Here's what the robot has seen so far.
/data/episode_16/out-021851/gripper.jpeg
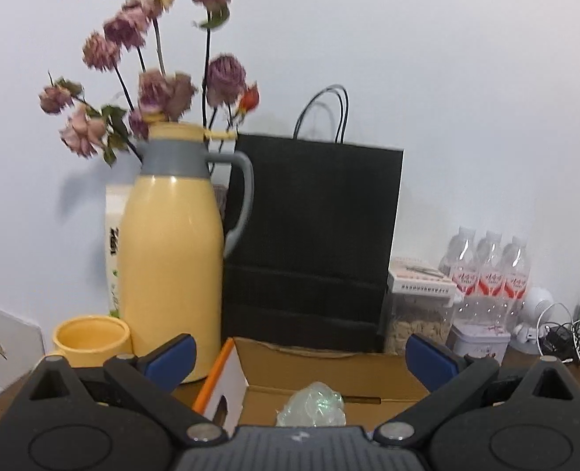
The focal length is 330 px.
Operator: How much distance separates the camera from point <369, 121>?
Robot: It's 56.3 cm away.
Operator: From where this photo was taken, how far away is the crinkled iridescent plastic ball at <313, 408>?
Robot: Around 27.6 cm.
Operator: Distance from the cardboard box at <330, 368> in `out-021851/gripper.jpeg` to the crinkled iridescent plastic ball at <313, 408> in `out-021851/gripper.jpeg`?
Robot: It's about 9.6 cm.
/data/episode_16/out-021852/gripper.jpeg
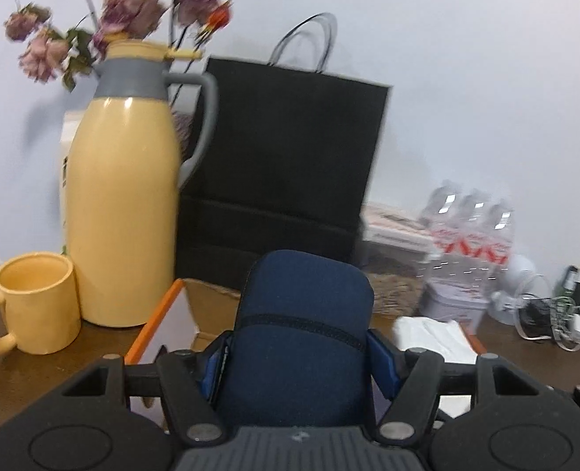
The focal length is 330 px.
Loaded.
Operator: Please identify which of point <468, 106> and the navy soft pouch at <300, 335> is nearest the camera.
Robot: The navy soft pouch at <300, 335>, I think.
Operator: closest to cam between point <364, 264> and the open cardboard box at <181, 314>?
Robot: Pretty sure it's the open cardboard box at <181, 314>.
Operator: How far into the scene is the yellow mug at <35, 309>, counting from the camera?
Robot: I'd estimate 24.2 cm.
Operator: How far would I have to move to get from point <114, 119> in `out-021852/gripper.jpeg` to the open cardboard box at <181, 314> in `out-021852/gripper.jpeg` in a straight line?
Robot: I'd say 21.0 cm.
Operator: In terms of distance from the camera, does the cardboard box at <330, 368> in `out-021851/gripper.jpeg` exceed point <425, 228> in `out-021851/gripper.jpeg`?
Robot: no
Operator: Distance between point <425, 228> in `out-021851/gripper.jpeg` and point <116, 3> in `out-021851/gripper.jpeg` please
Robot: Roughly 87.0 cm.
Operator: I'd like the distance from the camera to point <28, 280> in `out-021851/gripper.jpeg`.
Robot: The depth is 67.5 cm.
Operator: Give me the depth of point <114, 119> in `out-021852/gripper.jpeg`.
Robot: 28.3 cm, roughly.
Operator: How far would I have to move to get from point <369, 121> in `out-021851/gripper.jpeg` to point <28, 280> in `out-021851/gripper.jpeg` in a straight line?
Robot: About 91.7 cm, straight-line.
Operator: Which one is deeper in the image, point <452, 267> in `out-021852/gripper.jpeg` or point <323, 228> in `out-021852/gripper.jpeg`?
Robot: Point <452, 267> in `out-021852/gripper.jpeg` is further away.
